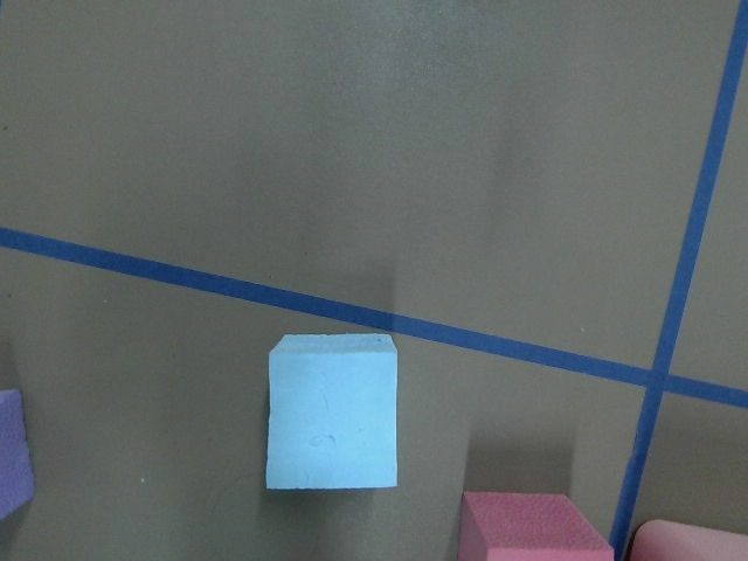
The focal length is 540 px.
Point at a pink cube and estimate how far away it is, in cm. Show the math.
Pixel: (507, 526)
Edge pixels: (461, 526), (591, 526)
Size in pixels = 591 - 461 = 130 px
Actual size ~ 6.7 cm
Distance = focal length * actual size / size in pixels = 540 * 6.7 / 130 = 27.8 cm
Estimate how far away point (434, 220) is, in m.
0.298
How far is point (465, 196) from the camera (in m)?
0.298
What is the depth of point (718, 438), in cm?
31.3
